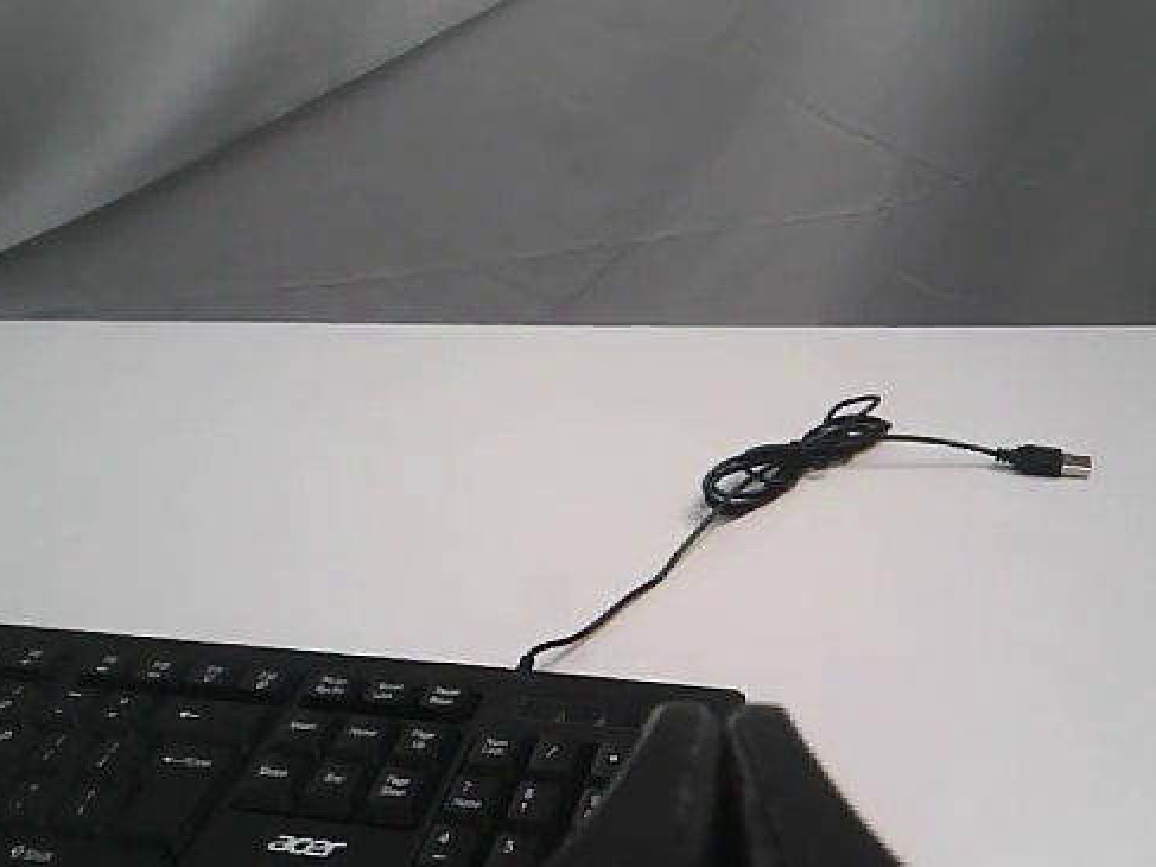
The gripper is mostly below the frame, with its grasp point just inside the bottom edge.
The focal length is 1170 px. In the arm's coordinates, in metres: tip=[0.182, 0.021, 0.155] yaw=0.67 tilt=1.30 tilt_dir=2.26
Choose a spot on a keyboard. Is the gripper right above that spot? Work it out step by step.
Keyboard: at (214, 844)
Going straight down, the gripper lands: below the picture
Error right in the picture ~ -0.148 m
Error up in the picture ~ 0.144 m
Picture right, in the arm's axes = (cos(yaw), sin(yaw)) = (cos(0.67), sin(0.67)) = (0.784, 0.621)
Picture up, in the arm's axes = (-sin(yaw), cos(yaw)) = (-0.621, 0.784)
Move = error right * picture right + error up * picture up = -0.148 * (0.784, 0.621) + 0.144 * (-0.621, 0.784) = (-0.205, 0.021) m
Goal = tip + move = (0.182, 0.021) + (-0.205, 0.021) = (-0.023, 0.042) m
Length of the move = sqrt((-0.205)**2 + 0.021**2) = 0.206 m
Lined up (within 0.02 m)? 0.206 >= 0.02, so no
